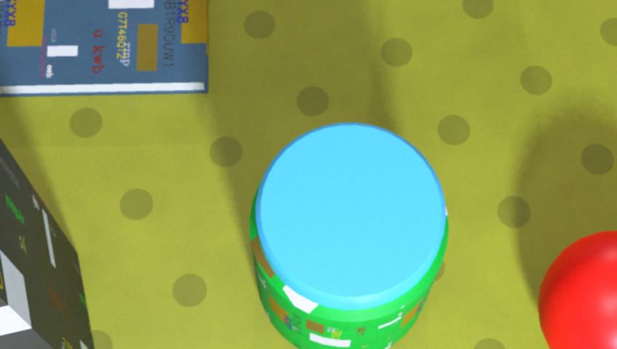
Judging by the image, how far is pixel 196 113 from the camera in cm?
58.0

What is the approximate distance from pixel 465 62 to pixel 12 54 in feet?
0.754

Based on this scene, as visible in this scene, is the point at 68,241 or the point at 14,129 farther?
the point at 14,129

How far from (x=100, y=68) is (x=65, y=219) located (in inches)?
3.05

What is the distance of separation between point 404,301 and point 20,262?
15.1cm

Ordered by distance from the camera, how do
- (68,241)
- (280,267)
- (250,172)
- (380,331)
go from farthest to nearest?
(250,172)
(68,241)
(380,331)
(280,267)

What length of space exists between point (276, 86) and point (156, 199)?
0.084 m

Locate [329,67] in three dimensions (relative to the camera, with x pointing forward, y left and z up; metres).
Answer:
(0.589, -0.011, 0.055)

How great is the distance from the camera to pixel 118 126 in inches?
22.71

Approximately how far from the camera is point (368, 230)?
446 mm

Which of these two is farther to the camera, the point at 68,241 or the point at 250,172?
the point at 250,172

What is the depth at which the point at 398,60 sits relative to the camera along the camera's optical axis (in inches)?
23.24

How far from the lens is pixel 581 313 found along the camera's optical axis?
0.487 m

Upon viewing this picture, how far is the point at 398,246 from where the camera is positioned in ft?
1.455

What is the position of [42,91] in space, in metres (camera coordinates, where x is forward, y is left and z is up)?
(0.581, 0.135, 0.042)

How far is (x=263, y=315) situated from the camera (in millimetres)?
544

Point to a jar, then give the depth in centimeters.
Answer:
[347, 237], 44.5 centimeters

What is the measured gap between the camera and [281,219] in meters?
0.447
